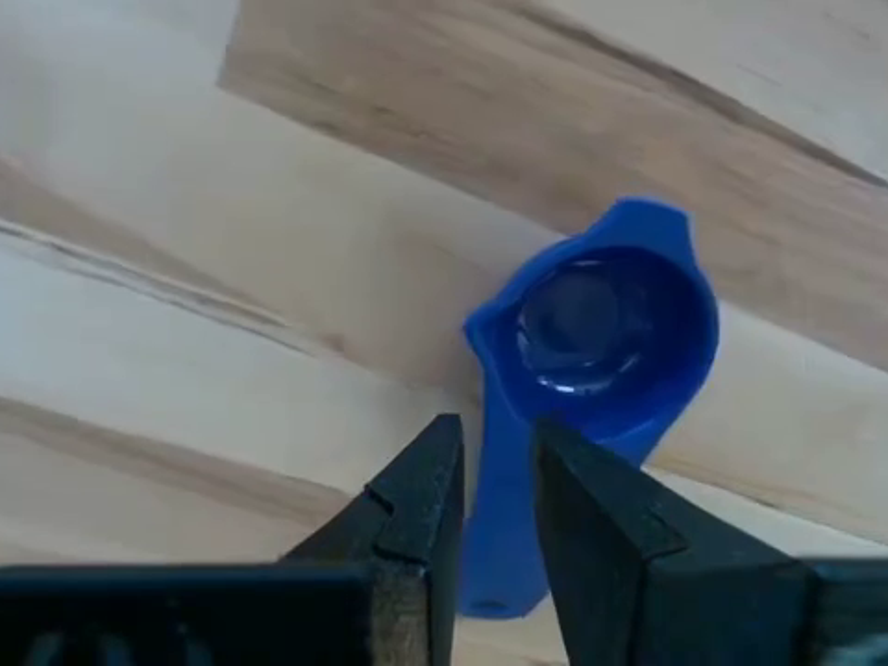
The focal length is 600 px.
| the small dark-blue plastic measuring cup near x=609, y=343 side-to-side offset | 3 cm to the right. |
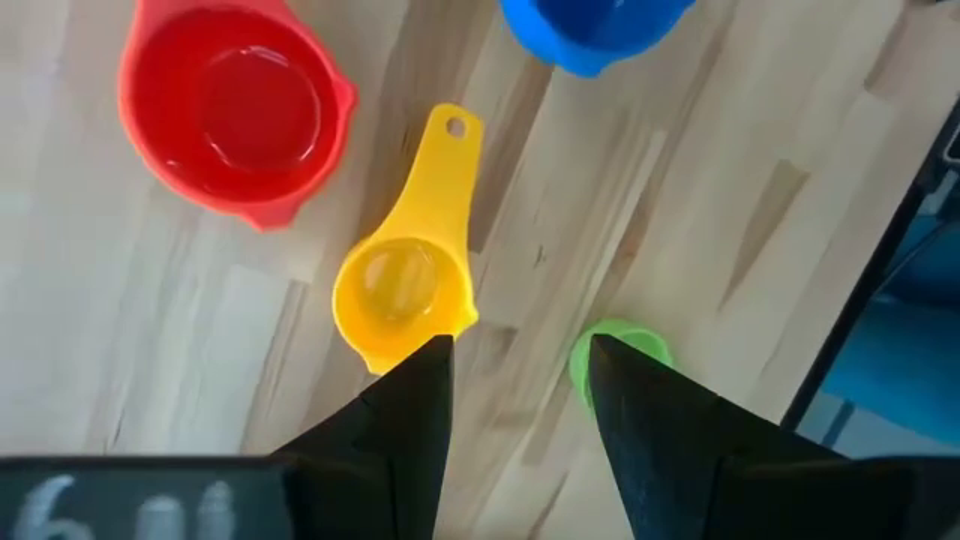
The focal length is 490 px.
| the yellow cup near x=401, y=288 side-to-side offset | 6 cm to the left. |
